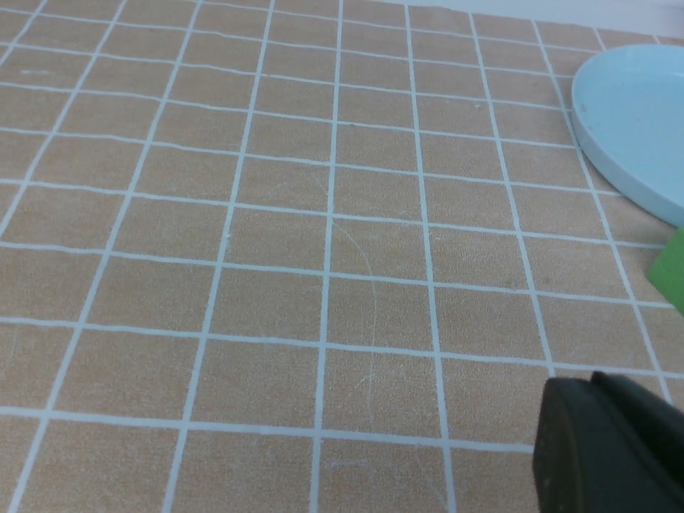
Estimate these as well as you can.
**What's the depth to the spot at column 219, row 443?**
I'd say 22.1 centimeters.

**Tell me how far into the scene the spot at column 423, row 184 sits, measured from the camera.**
Somewhere near 33.3 centimeters.

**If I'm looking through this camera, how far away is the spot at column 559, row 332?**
About 27.4 centimeters from the camera.

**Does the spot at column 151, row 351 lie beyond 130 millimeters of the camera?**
yes

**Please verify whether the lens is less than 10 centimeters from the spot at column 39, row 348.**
no

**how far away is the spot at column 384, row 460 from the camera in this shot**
I'd say 22.4 centimeters.

